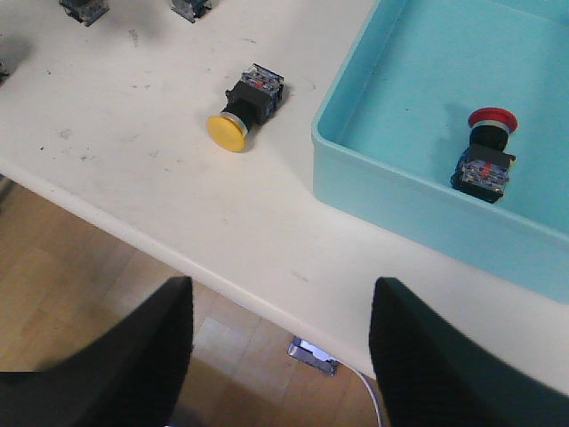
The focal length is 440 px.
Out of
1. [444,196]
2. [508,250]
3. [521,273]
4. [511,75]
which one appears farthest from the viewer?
[511,75]

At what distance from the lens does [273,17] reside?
46.1 cm

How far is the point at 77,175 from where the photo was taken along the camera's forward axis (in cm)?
37.5

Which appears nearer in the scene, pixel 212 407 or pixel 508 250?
pixel 508 250

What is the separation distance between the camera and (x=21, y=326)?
1066 millimetres

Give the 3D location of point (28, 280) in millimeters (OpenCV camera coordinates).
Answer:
(-637, 195, 1113)

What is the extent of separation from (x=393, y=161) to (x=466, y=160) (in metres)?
0.06

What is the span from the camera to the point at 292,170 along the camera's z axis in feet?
1.27

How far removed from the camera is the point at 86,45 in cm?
43.4

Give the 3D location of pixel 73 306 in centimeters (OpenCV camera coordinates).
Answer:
(-51.6, 25.5, 109.3)

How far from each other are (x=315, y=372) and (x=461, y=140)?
2.716 feet

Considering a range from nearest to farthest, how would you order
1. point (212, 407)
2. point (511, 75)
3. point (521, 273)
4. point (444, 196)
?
point (444, 196) < point (521, 273) < point (511, 75) < point (212, 407)

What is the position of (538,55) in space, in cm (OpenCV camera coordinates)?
(26.1, -15.0, 45.0)

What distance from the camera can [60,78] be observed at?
417 mm

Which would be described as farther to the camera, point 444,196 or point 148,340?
point 444,196

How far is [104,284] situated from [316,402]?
60.1 centimetres

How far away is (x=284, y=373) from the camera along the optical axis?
107.5 centimetres

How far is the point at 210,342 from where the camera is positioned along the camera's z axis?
1.10 meters

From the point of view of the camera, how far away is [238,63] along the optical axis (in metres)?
0.43

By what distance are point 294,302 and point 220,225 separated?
8.8 centimetres

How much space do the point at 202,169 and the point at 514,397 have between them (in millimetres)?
341

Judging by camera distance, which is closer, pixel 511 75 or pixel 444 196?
pixel 444 196

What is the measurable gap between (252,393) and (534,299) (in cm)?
84.4
